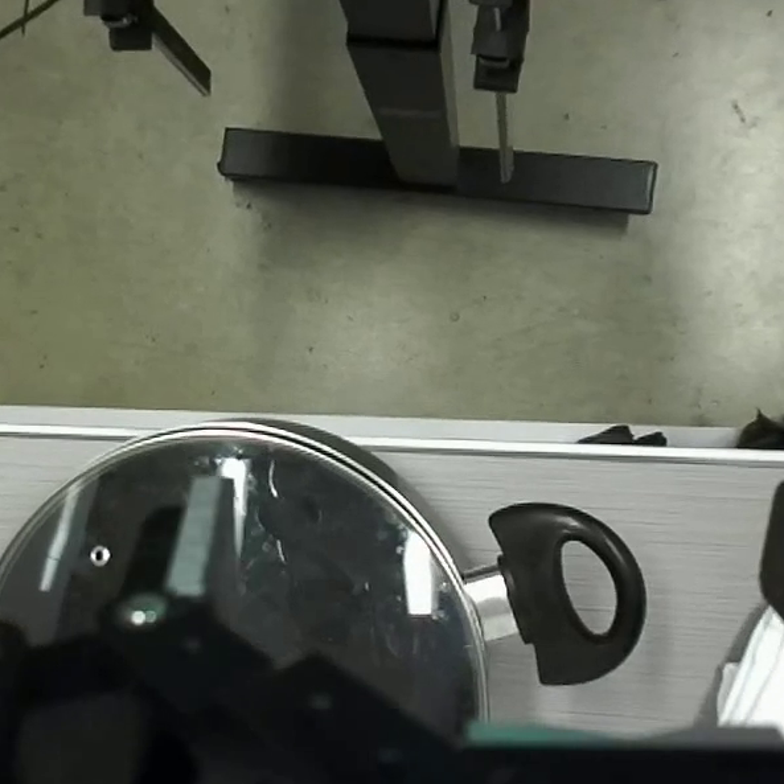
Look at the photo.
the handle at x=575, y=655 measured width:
5.9 centimetres
